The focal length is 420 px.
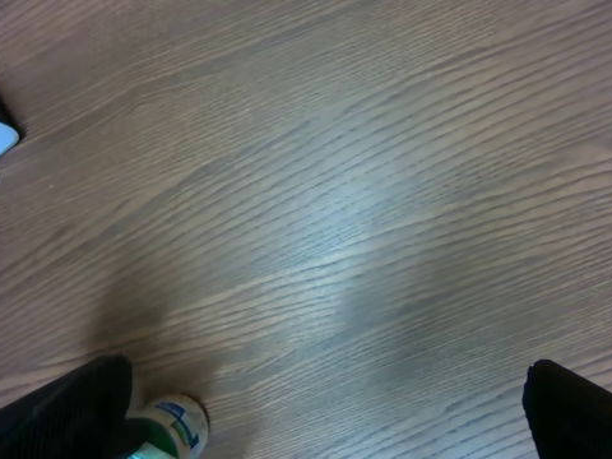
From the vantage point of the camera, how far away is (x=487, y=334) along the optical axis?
350 millimetres

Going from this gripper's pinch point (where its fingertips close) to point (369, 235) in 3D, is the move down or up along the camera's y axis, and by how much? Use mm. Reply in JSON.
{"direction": "up", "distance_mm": 29}

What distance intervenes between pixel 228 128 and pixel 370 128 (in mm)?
134

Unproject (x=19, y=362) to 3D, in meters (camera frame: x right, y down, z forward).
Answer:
(-0.288, 0.134, 0.430)

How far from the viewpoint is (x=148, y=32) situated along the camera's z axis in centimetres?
41.4

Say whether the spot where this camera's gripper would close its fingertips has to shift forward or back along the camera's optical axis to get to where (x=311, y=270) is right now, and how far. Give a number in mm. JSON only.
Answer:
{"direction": "forward", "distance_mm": 285}

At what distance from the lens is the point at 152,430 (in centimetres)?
32.7

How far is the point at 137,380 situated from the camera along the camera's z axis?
0.407 m

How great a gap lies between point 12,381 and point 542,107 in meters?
0.572

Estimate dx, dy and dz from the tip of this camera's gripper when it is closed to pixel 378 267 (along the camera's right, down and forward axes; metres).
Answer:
(0.060, -0.001, 0.274)

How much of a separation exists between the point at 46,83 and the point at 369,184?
0.345 m

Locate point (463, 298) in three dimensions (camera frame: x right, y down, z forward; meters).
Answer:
(0.138, 0.061, 0.355)

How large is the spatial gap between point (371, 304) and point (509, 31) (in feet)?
0.892

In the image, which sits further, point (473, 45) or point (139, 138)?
point (139, 138)

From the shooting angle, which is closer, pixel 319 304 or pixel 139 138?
pixel 319 304

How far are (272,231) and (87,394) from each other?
0.306m

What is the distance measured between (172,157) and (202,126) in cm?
4.1

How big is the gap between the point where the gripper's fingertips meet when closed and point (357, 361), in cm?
29.1

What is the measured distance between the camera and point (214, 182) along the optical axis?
0.398 m

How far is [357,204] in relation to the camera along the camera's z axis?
14.71 inches

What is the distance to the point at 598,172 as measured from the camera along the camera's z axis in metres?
0.338

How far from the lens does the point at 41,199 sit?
0.431m

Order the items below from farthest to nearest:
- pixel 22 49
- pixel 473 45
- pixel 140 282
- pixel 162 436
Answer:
pixel 22 49, pixel 140 282, pixel 473 45, pixel 162 436

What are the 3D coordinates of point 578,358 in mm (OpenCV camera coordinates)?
(231, 110, 337)

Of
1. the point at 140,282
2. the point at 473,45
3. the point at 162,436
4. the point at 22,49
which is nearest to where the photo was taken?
the point at 162,436

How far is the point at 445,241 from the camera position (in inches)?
14.13

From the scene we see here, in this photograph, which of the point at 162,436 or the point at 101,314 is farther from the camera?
the point at 101,314
